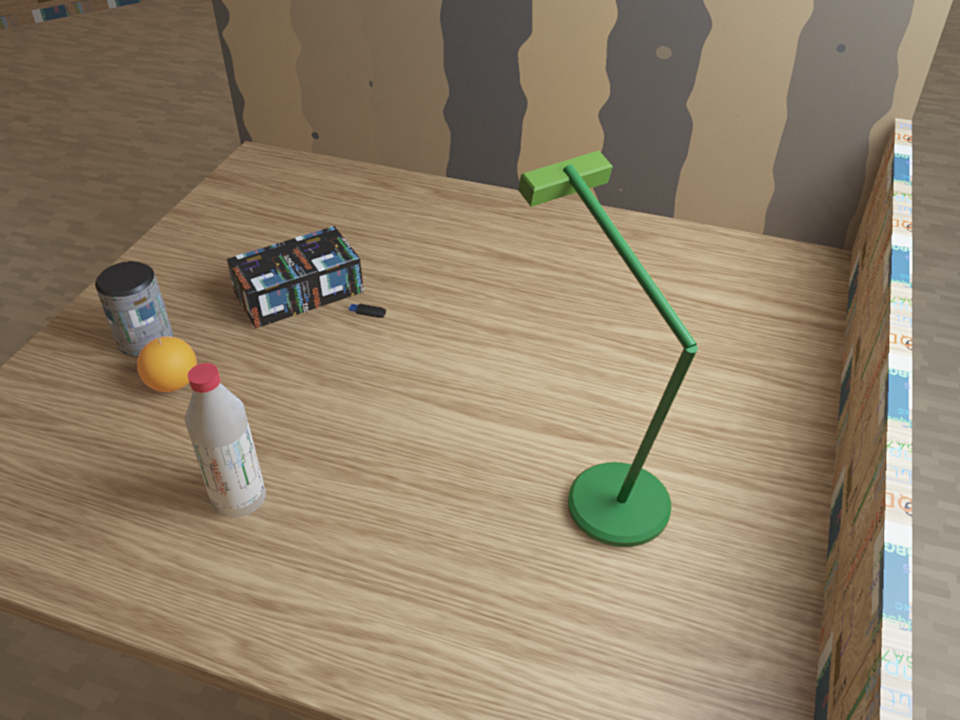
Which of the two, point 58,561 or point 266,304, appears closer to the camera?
point 58,561

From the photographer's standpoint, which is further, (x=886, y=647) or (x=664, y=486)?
(x=664, y=486)

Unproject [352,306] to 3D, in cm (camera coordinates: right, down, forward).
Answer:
(-18.0, -7.6, 128.3)

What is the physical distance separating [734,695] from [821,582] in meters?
0.171

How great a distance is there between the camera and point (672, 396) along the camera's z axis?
0.842 m

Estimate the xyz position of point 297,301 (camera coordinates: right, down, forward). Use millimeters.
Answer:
(-255, -82, 1266)

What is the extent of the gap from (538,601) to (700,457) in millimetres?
282

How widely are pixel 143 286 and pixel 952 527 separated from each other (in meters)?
1.566

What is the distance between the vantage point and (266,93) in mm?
1564

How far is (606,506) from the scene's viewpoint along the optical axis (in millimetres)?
1005

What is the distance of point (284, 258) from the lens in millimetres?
1274

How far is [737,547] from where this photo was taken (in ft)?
3.232

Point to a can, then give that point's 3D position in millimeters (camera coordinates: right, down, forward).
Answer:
(133, 305), at (-442, -69, 1158)

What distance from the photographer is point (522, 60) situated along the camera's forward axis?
1.366 m

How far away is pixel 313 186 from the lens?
5.027 feet

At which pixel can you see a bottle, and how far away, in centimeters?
(223, 445), 94.0 centimeters

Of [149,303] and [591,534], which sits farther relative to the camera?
[149,303]

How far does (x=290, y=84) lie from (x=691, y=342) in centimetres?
100.8

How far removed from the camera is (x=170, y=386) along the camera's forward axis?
1.139 meters
